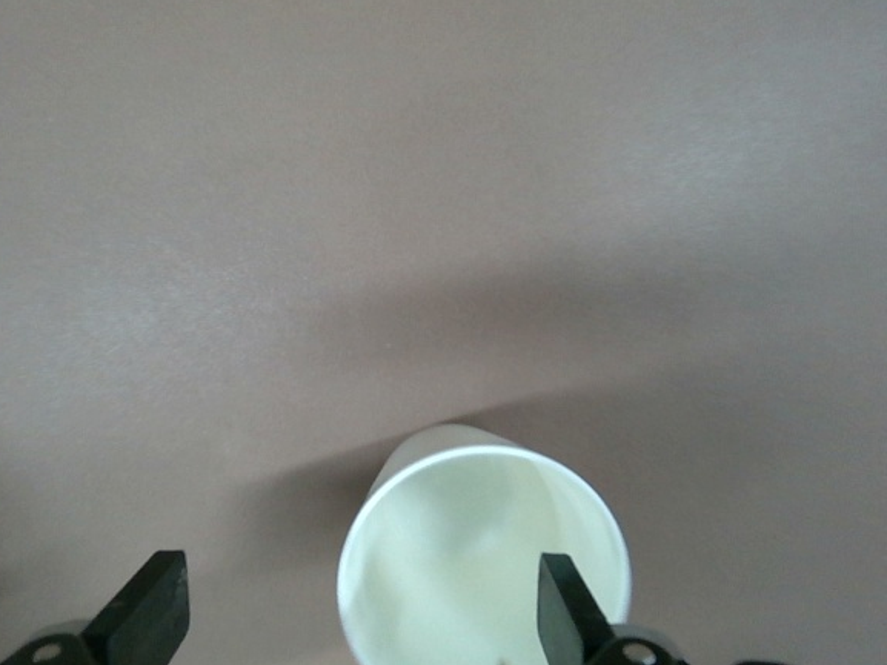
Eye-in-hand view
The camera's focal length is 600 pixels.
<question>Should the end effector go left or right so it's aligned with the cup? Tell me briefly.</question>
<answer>Measured against the claw, the cup lies right.</answer>
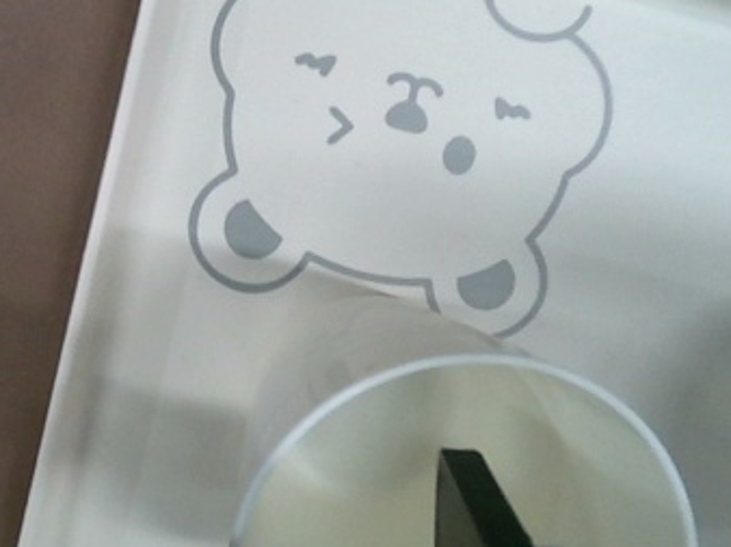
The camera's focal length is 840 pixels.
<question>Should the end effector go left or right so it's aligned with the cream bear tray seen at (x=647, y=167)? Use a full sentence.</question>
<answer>Measured against the claw, the cream bear tray lies right.</answer>
